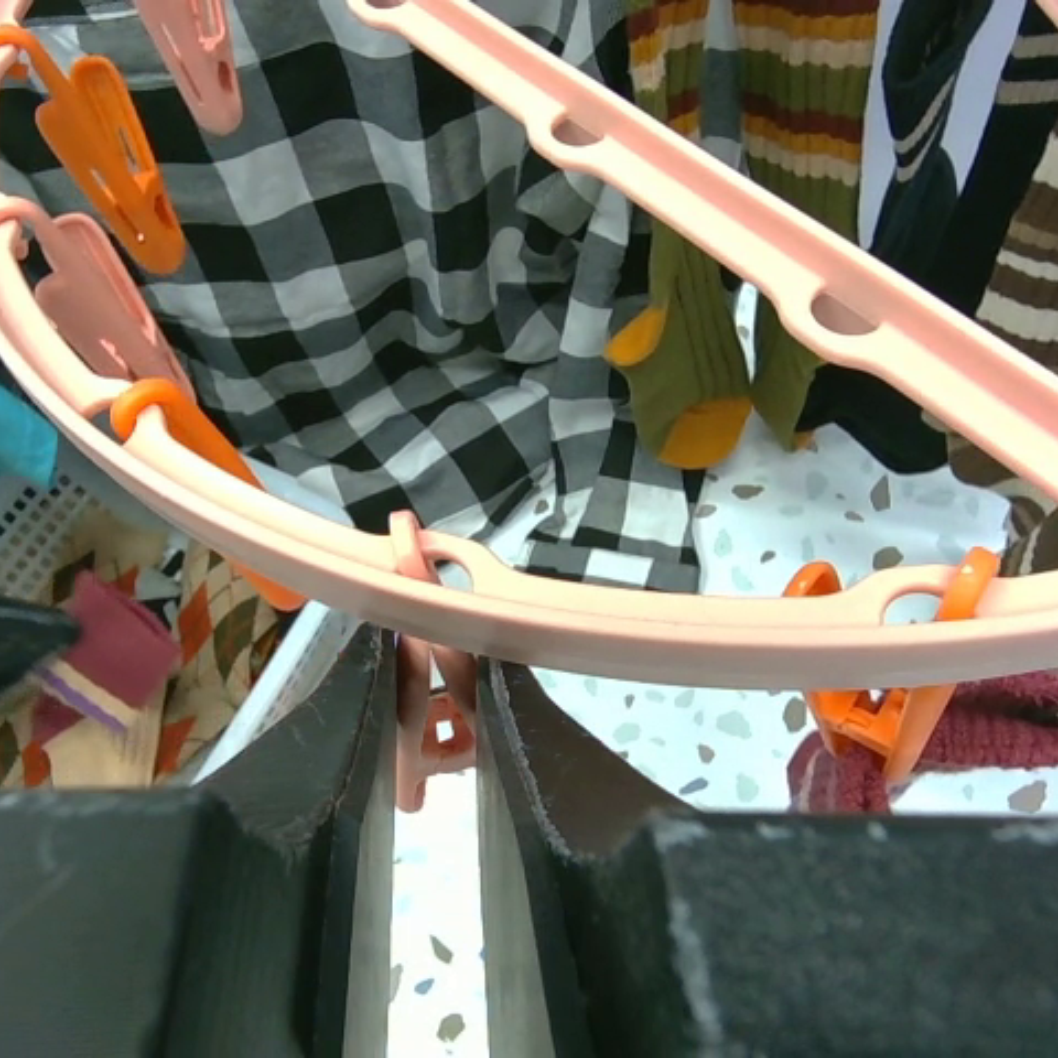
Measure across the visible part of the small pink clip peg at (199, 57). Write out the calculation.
Physical size ~ 1.9 cm
Endpoints: (170, 73), (230, 41)
Size in the image = sqrt((230 - 170)**2 + (73 - 41)**2) = 68 px
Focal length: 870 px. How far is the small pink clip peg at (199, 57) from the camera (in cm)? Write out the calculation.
Depth = focal length * physical size / size in the image = 870 * 1.9 / 68 = 24.3 cm
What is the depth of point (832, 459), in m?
0.548
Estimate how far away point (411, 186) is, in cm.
45.0
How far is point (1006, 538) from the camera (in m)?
0.496
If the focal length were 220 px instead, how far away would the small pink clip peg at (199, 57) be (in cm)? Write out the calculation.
Depth = focal length * physical size / size in the image = 220 * 1.9 / 68 = 6.1 cm
